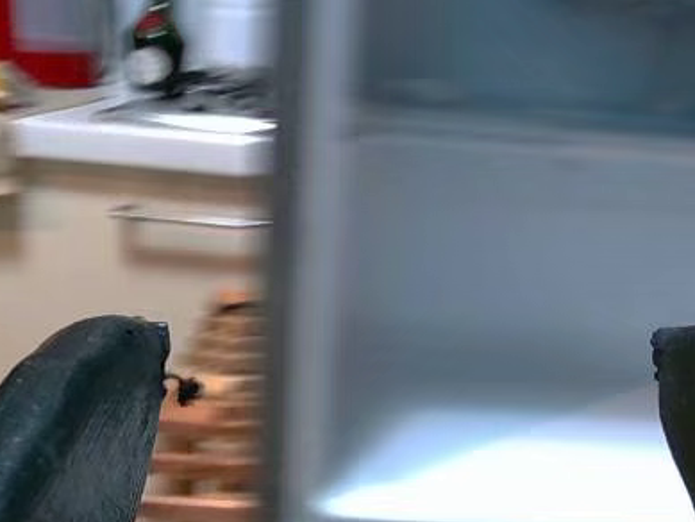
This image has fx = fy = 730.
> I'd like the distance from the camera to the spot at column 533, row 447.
Around 17 in.
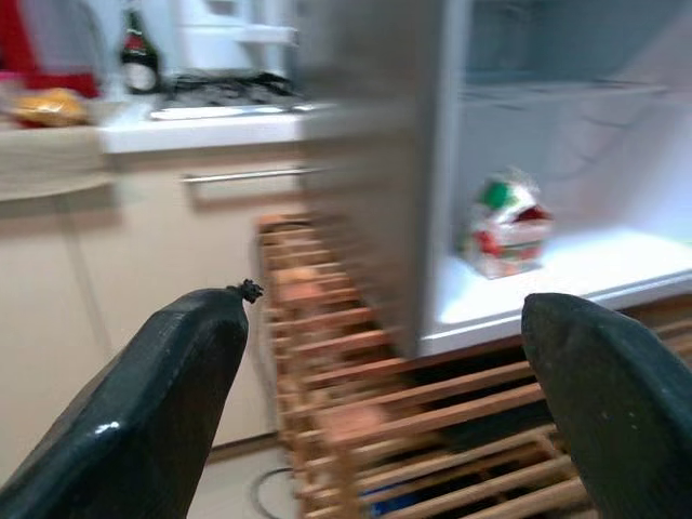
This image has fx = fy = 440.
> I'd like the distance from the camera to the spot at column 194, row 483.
Around 3 in.
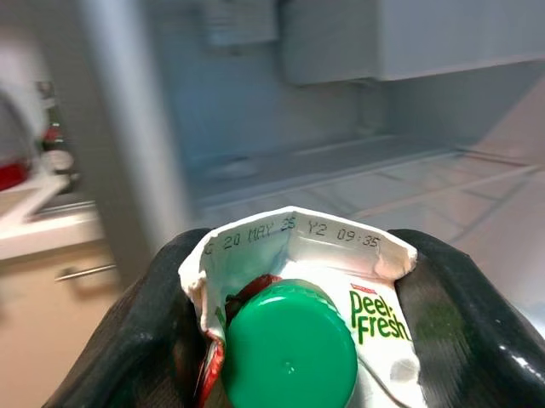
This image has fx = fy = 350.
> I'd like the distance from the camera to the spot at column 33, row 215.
Around 25 in.
